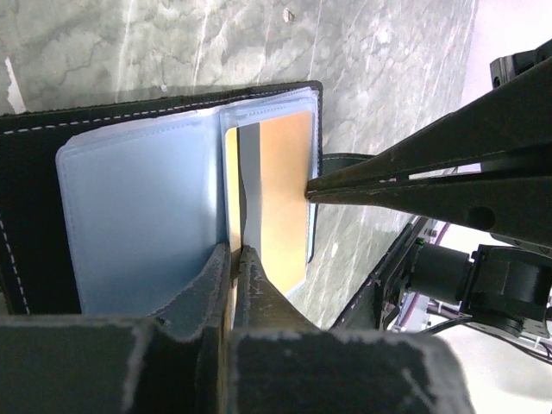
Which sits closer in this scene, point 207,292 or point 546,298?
point 207,292

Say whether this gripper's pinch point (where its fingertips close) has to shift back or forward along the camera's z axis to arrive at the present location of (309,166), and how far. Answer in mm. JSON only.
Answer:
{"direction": "forward", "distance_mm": 28}

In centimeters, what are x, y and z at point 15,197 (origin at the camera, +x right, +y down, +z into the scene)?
(-6.0, -0.2, 8.2)

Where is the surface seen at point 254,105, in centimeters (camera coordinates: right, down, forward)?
(-0.8, -3.8, 14.0)

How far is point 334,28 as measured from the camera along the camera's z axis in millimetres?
199

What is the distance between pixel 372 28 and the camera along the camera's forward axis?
238 mm

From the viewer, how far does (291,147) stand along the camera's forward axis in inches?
6.37

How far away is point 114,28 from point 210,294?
7.6 cm

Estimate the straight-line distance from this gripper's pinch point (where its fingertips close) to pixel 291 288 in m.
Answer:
0.051

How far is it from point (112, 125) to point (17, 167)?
0.026 metres

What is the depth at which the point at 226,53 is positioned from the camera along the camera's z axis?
13.6 centimetres

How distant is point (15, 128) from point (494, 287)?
42.3 cm

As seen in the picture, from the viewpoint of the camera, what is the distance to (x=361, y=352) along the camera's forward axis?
0.108ft

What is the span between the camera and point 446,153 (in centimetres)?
12.4

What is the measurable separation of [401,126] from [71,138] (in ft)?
0.991

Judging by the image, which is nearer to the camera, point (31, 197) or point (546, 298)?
point (31, 197)

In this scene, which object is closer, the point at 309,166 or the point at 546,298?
the point at 309,166

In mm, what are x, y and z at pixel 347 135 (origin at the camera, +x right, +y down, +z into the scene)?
(45, -46, 243)

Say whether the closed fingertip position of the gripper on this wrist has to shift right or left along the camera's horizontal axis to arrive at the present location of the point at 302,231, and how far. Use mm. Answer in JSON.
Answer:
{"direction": "right", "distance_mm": 27}

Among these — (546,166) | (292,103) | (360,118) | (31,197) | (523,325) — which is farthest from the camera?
(523,325)

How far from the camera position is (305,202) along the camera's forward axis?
18.1cm

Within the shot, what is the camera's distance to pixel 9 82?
0.263 ft

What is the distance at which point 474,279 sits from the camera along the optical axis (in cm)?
40.7

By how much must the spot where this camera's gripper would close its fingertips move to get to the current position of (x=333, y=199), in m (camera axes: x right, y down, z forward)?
(0.040, -0.022, 0.018)

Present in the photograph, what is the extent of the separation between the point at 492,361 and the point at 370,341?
3.735 feet

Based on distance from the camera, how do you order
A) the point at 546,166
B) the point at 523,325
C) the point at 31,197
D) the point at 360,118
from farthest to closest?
the point at 523,325 → the point at 360,118 → the point at 546,166 → the point at 31,197

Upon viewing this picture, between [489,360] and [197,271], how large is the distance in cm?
107.5
